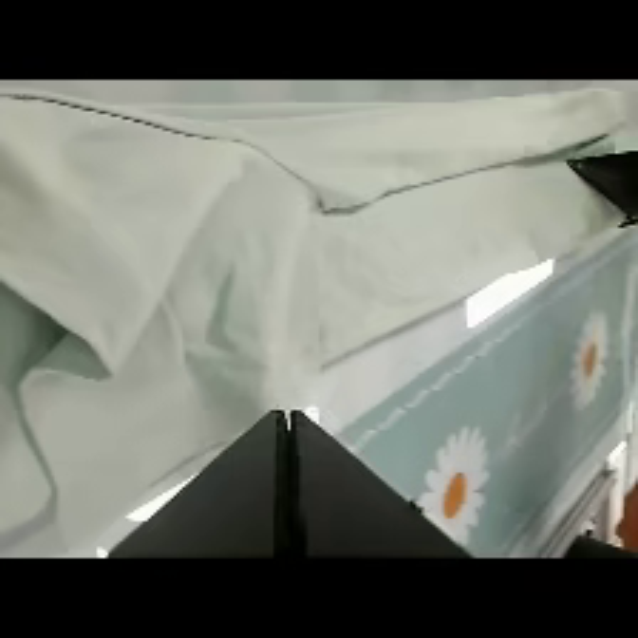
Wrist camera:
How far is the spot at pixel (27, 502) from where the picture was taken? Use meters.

Around 0.274 m

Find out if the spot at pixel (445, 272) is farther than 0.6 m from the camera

No

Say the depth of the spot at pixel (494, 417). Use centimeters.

Around 60.5 cm

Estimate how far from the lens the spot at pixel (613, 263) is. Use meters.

Around 0.789 m

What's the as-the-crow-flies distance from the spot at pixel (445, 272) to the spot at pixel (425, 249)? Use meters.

Around 0.030 m

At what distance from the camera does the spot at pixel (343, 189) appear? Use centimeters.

Around 38.9 cm

